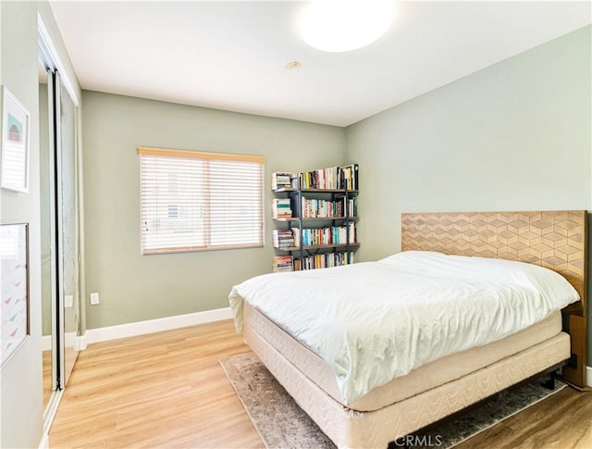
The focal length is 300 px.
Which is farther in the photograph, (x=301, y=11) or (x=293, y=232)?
(x=293, y=232)

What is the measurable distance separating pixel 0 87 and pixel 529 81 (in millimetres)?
3226

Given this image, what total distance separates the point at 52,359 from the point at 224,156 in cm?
245

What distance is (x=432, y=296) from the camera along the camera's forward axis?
1.74 metres

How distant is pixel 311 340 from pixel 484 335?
95 centimetres

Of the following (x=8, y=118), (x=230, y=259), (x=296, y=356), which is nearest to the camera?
(x=8, y=118)

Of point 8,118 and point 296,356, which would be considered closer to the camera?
point 8,118

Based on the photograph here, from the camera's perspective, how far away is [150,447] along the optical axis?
1.59 m

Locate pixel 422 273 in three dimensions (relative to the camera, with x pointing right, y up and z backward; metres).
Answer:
(1.05, -0.41, -2.47)

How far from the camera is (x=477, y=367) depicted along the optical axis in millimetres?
1648

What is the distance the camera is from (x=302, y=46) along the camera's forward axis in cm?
223

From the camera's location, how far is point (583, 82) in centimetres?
207

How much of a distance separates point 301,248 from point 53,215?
8.05ft

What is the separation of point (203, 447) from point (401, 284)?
1526 millimetres

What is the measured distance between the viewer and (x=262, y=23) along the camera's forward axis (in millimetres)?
1960

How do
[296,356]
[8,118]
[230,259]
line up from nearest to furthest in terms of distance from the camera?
[8,118] → [296,356] → [230,259]

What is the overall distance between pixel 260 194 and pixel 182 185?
0.95 m

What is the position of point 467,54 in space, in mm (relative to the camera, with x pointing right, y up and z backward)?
(1368, 1357, -2365)

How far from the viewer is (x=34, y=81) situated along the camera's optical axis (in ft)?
4.91

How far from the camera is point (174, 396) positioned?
2057 millimetres

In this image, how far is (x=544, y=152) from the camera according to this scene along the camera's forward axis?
227 cm

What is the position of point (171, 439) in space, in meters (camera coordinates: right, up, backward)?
(-0.69, -1.20, -1.65)

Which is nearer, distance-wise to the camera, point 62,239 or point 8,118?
point 8,118
